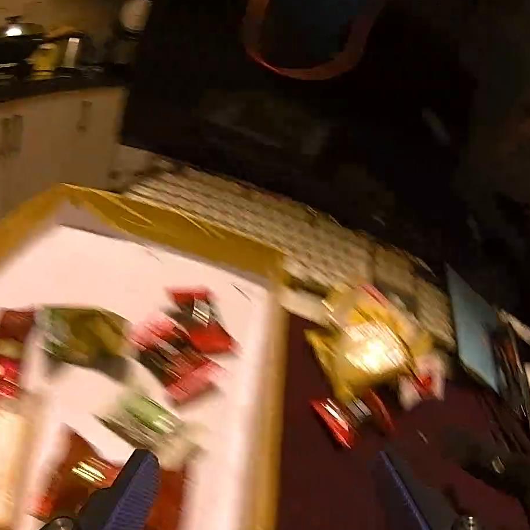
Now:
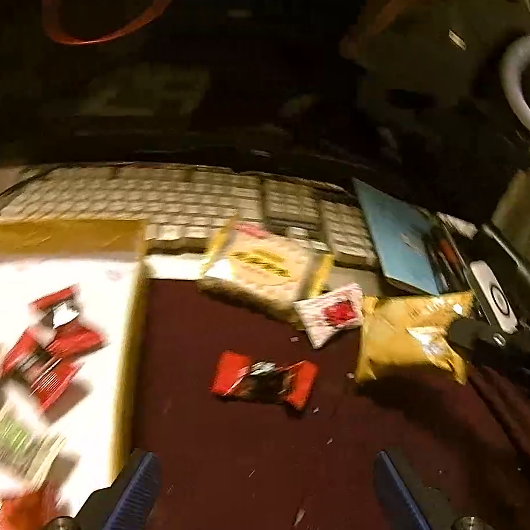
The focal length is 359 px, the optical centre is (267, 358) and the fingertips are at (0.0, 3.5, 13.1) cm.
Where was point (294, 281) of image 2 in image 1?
[398, 347]
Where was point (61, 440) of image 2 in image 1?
[197, 432]
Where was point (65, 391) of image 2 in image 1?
[196, 386]
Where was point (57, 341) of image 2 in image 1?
[193, 337]
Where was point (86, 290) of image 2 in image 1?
[220, 298]
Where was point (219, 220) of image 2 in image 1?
[338, 271]
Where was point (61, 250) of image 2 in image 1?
[196, 250]
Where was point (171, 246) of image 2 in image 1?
[295, 282]
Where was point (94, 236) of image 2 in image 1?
[232, 249]
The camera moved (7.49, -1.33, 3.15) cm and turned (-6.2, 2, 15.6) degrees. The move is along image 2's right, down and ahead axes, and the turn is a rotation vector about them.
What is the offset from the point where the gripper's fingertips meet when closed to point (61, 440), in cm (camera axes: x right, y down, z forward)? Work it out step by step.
Match in image 1: (197, 432)
Lens distortion: too large to triangulate
Depth by eye ≈ 16.3 cm
Right of the camera ≈ -10.9 cm
Down from the camera ≈ 4.4 cm
Offset = (right, down, depth) - fingertips = (-10.9, 4.4, 16.3) - (0.0, 3.5, 13.1) = (-10.9, 0.9, 3.2) cm
Between the fingers? no
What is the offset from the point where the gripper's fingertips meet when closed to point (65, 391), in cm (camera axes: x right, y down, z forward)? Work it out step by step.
Match in image 1: (196, 386)
Lens distortion: too large to triangulate
Depth by eye ≈ 19.6 cm
Right of the camera ≈ -12.5 cm
Down from the camera ≈ 2.0 cm
Offset = (right, down, depth) - fingertips = (-12.5, 2.0, 19.6) - (0.0, 3.5, 13.1) = (-12.5, -1.5, 6.5) cm
Between the fingers? no
